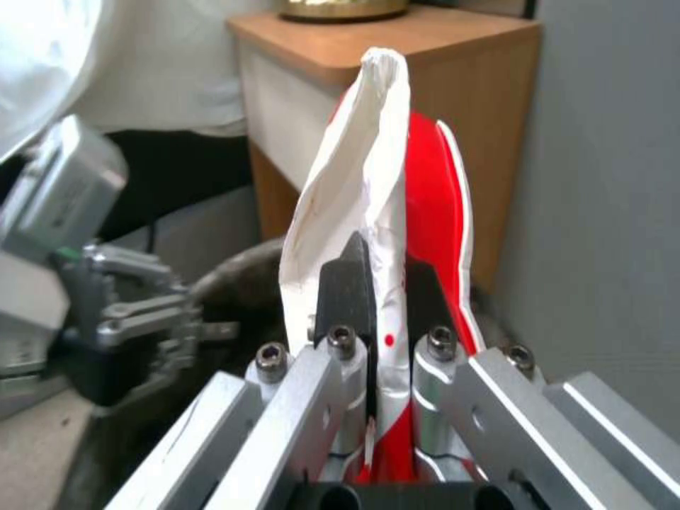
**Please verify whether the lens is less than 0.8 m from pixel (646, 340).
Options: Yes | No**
Yes

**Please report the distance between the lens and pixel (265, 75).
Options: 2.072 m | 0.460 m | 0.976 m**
0.460 m

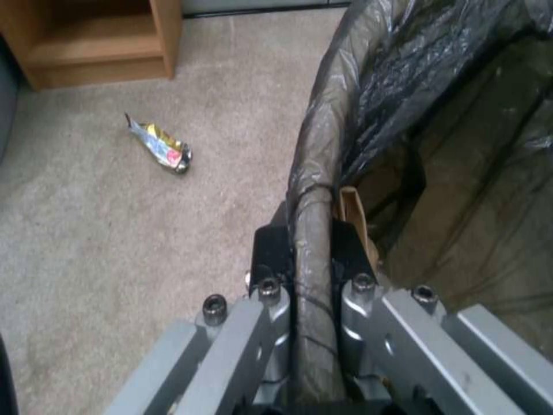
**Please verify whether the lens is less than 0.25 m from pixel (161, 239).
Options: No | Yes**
No

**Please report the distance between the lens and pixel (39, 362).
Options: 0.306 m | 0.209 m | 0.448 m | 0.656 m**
0.448 m

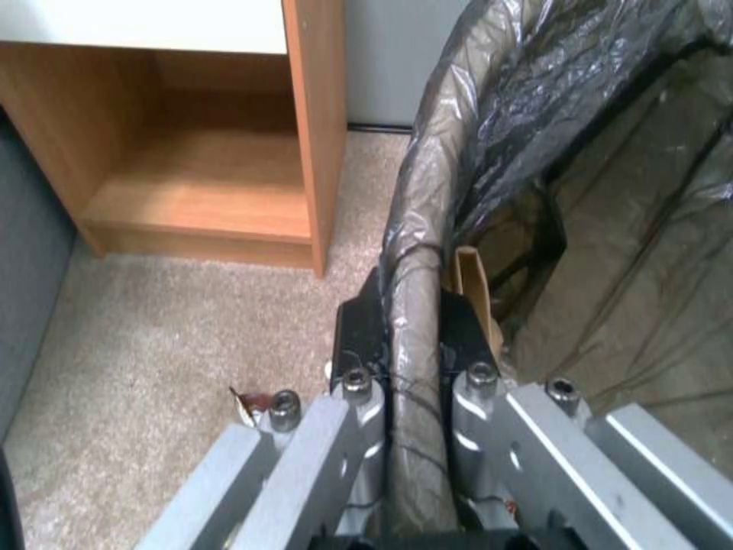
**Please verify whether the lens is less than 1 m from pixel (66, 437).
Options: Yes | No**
Yes

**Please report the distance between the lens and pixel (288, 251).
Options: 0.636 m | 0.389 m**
0.636 m

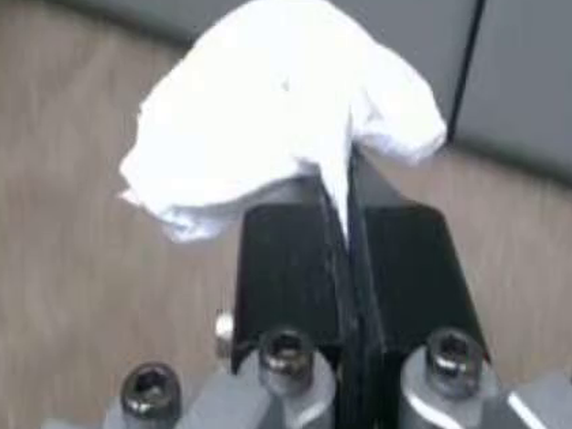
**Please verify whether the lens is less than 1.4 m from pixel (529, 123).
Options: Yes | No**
Yes

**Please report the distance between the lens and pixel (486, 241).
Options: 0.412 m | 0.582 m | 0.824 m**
0.582 m

